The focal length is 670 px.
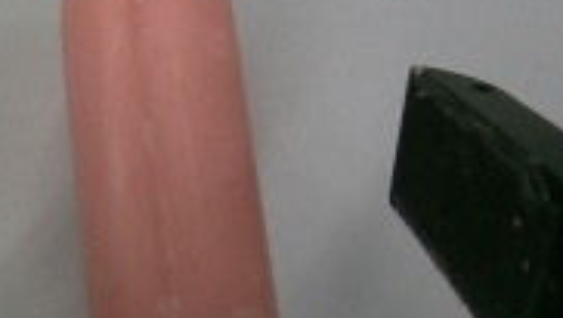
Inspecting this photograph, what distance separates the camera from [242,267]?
0.103 m

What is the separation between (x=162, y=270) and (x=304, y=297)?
0.065 m

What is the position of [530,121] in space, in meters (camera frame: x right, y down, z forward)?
(0.031, -0.005, 0.095)

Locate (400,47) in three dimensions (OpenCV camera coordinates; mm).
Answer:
(28, -28, 174)

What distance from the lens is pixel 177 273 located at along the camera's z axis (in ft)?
0.325

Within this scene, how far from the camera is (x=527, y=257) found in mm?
85

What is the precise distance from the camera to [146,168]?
0.102m

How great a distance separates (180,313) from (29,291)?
0.203 ft

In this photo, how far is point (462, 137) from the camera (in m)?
0.097

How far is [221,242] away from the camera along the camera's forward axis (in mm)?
102

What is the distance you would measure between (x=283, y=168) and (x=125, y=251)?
68 millimetres

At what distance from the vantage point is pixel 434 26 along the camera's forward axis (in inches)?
6.96

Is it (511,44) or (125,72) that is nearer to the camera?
(125,72)

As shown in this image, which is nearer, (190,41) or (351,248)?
(190,41)

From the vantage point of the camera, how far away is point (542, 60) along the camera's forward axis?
18.2 centimetres

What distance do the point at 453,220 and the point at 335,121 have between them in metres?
0.070

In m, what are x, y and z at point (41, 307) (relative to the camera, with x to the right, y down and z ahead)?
(-0.053, 0.033, 0.144)

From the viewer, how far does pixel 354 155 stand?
16.7 centimetres

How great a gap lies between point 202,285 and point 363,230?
0.234 ft

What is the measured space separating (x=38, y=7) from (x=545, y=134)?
11.6 centimetres
